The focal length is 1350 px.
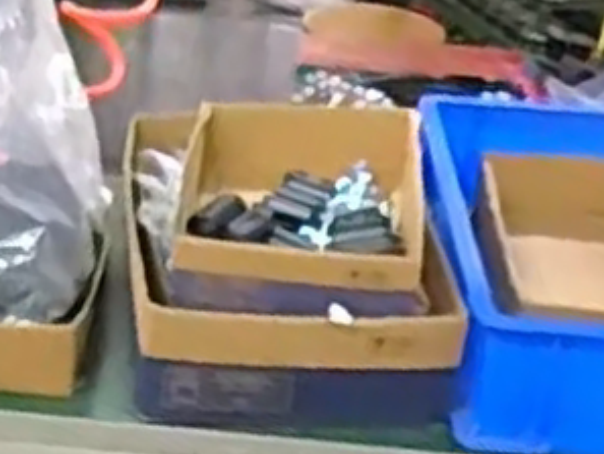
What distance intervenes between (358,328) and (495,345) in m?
0.072

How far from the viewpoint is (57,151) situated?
2.589 ft

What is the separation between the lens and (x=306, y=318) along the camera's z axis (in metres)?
0.702

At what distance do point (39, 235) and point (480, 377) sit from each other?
25.0 centimetres

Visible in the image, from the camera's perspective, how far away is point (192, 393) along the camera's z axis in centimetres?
71.2

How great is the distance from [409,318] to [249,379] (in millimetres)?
90

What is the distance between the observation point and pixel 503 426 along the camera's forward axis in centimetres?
72.4

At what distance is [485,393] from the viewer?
2.379 feet

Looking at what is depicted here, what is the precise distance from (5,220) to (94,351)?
10.8cm

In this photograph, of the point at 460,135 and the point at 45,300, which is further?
the point at 460,135

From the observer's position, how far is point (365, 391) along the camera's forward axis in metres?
0.731

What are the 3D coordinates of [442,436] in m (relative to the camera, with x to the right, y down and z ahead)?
(0.077, 0.115, 0.745)

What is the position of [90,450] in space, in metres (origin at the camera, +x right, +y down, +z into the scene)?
(-0.114, 0.121, 0.718)

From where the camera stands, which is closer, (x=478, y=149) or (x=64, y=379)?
(x=64, y=379)

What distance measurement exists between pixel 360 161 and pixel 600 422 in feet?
0.740

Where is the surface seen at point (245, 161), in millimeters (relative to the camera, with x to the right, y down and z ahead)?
(-35, -40, 836)

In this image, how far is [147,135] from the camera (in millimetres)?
899

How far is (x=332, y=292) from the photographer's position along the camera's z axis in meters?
0.700

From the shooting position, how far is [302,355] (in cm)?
71.0

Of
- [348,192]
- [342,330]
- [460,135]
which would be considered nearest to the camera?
[342,330]

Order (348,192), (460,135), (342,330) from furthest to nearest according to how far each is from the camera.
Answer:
(460,135) > (348,192) > (342,330)

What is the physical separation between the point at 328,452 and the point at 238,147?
206 millimetres

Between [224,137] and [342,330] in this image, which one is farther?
[224,137]
